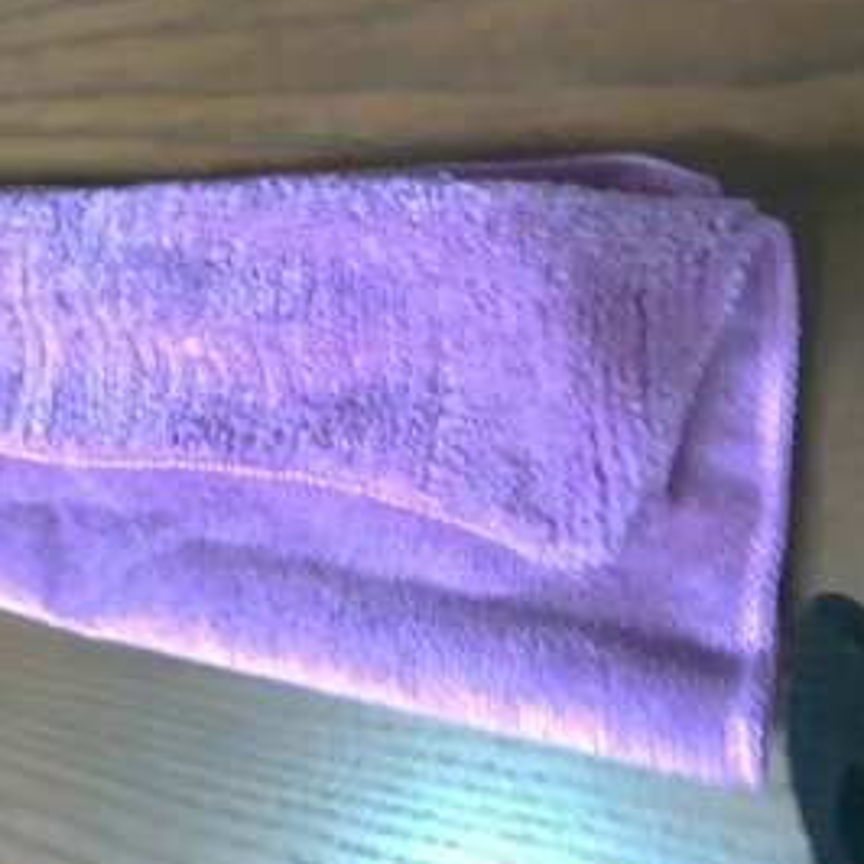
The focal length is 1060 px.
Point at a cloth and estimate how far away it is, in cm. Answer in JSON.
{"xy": [336, 433], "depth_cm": 22.5}
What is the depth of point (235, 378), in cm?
24.1
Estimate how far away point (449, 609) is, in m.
0.208
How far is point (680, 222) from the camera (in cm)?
18.1
